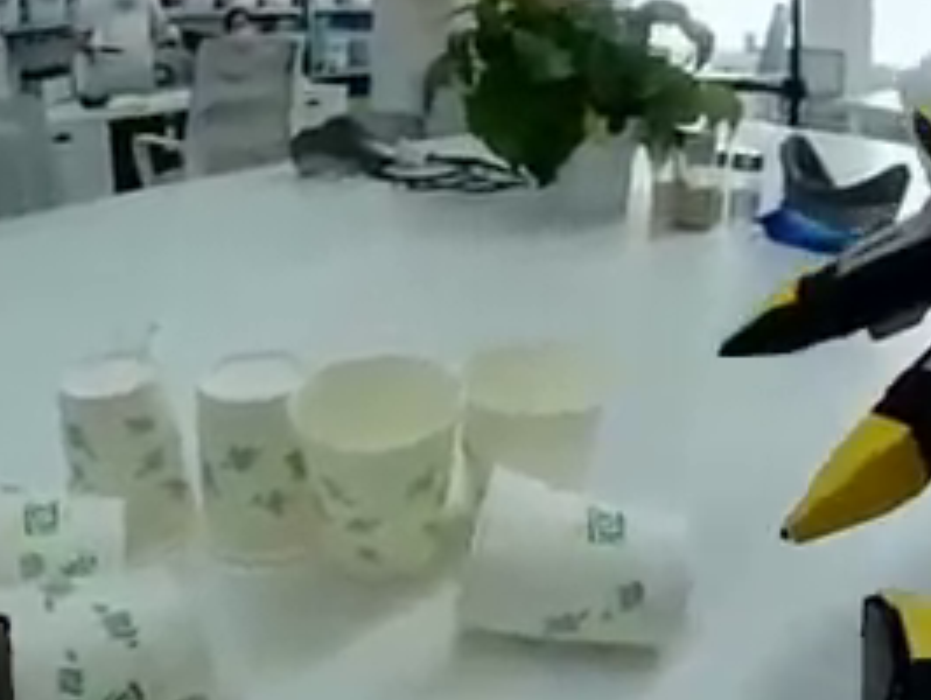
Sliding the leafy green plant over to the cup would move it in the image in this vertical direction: down.
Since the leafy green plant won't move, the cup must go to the right in the image to meet it.
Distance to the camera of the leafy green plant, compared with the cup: farther.
